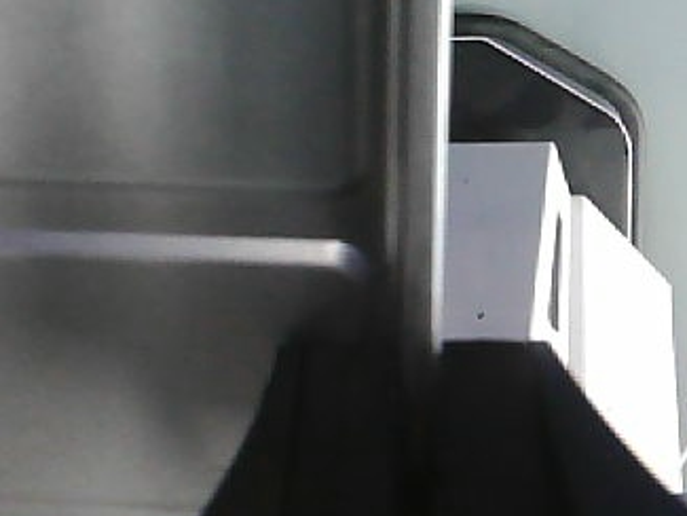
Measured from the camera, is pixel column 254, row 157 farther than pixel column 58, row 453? nope
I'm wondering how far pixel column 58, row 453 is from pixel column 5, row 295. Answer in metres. about 0.023 metres
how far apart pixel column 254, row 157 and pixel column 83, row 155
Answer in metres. about 0.020 metres
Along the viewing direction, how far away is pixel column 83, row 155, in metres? about 0.126 metres
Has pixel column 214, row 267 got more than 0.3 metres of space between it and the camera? nope
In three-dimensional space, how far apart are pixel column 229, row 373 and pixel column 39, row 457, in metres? about 0.031 metres
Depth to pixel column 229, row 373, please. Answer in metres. about 0.135 metres
